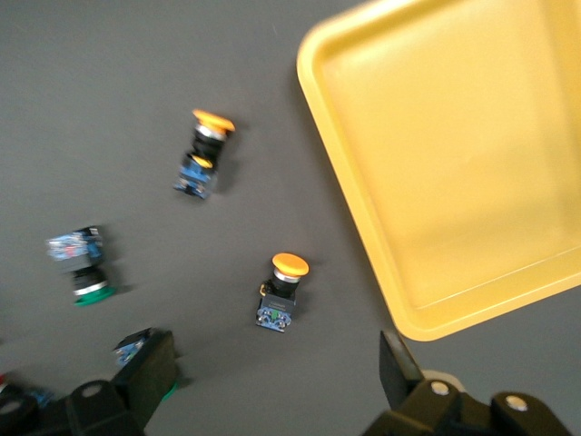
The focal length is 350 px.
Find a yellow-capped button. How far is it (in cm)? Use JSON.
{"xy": [289, 263], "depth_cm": 36.5}
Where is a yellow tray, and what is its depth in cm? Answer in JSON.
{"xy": [445, 104], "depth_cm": 34.9}
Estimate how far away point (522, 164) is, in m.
0.36
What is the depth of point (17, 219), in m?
0.38
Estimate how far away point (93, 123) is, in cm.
35.4
